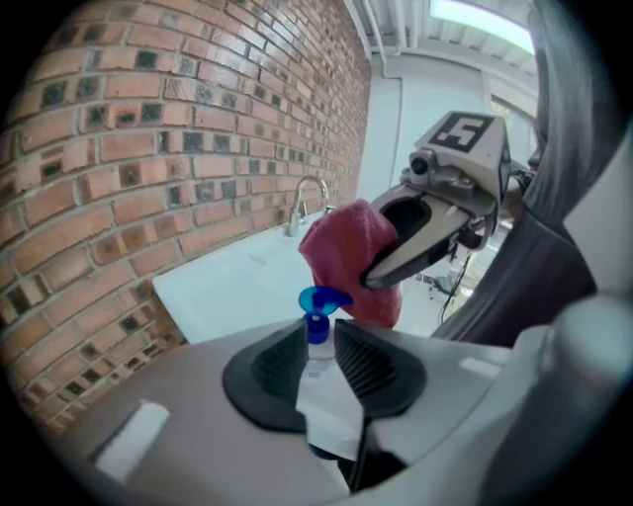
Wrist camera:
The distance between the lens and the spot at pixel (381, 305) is 5 in.
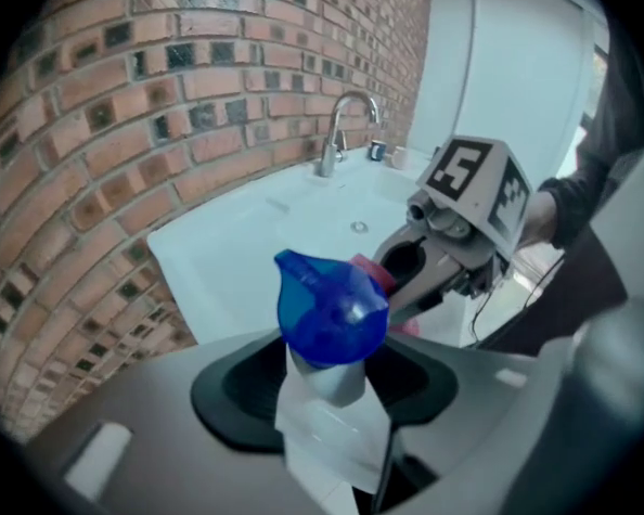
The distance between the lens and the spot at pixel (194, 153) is 9 in.
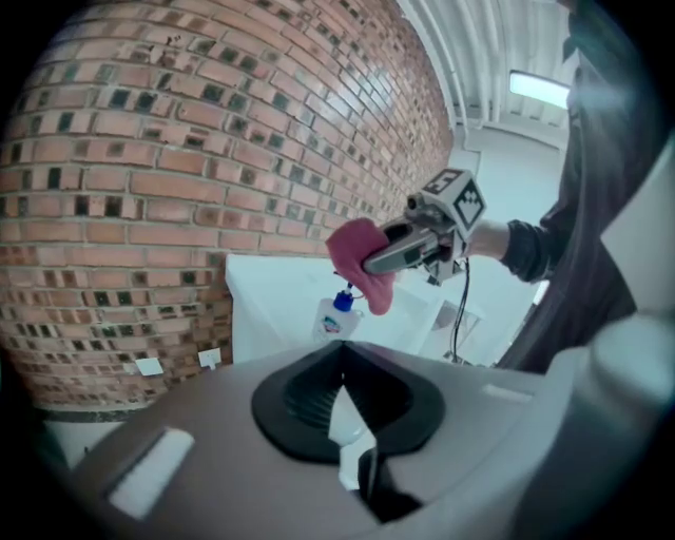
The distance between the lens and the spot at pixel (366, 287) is 8 in.
